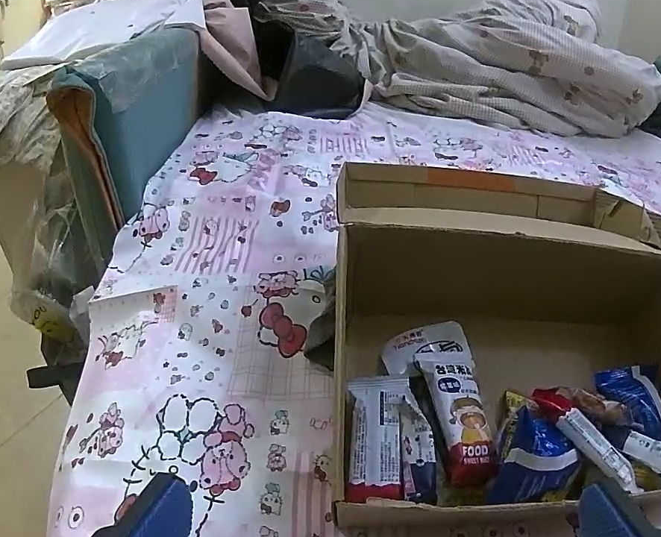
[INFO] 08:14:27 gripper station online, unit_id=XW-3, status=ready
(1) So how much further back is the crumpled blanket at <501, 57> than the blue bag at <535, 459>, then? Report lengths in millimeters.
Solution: Around 709 mm, I think.
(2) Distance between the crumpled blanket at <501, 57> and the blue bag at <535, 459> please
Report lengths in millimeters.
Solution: Somewhere around 976 mm.
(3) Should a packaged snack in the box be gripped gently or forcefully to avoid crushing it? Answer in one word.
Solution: Gently
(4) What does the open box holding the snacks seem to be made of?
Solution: It seems to be made of brown cardboard.
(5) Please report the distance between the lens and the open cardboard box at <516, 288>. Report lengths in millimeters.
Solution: 346 mm.
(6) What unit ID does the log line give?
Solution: XW-3
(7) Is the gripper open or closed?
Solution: Open
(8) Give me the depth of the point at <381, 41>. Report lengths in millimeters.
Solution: Its depth is about 1160 mm.
